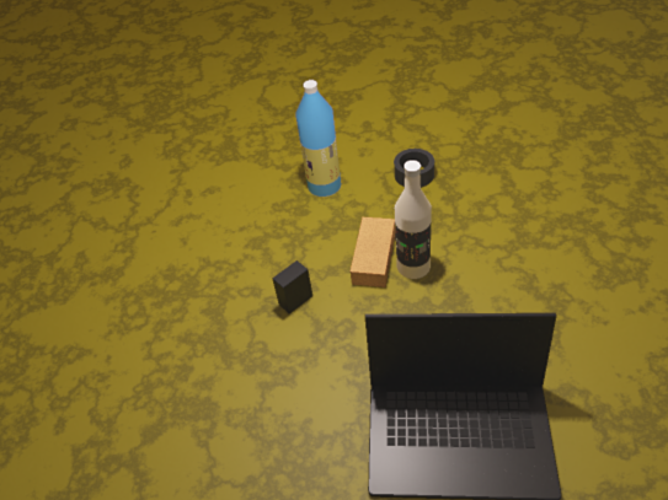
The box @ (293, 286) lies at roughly 1.41 meters from the camera.
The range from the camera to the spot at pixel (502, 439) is 1.21 meters.
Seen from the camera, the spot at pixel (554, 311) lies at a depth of 1.40 meters.
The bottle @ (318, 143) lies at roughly 1.58 meters from the camera.
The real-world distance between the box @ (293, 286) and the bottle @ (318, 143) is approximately 0.37 meters.
